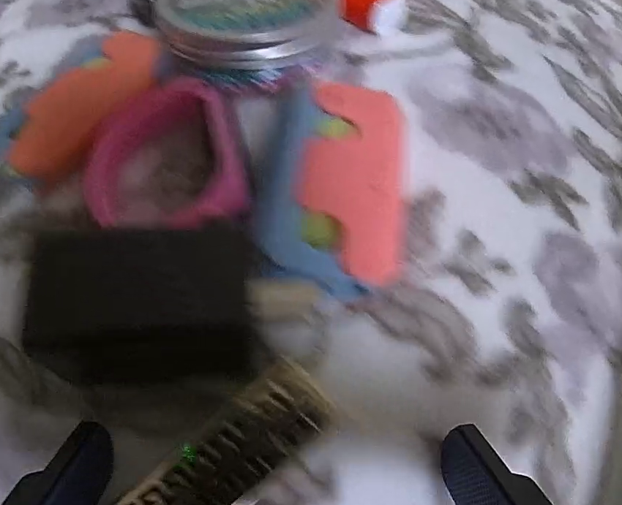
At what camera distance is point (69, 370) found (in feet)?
0.295

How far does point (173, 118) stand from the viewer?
0.148 m

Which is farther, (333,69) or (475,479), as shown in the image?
(333,69)

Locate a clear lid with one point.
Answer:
[244,5]

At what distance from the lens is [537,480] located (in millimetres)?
110

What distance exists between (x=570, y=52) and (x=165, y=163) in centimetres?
22.2

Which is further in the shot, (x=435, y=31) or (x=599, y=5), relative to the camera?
(x=599, y=5)

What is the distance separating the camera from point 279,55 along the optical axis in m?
0.142

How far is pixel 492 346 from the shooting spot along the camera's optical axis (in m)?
0.128

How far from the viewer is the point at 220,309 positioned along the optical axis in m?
0.086

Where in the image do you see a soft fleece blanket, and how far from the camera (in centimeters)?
(486, 153), 16.2 centimeters

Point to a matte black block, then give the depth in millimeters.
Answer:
(137, 297), 84 millimeters

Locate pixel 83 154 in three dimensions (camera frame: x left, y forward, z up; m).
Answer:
(0.075, 0.135, 0.035)

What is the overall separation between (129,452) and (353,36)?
0.605ft

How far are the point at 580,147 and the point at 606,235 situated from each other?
4.4 centimetres

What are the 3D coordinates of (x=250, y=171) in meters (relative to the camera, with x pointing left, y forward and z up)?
(0.018, 0.137, 0.025)

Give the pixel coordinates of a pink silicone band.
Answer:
[168, 162]

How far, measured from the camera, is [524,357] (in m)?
0.127

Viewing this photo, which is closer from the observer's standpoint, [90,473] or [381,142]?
[90,473]

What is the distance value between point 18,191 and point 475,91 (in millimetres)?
186

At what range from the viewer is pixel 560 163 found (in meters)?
0.165
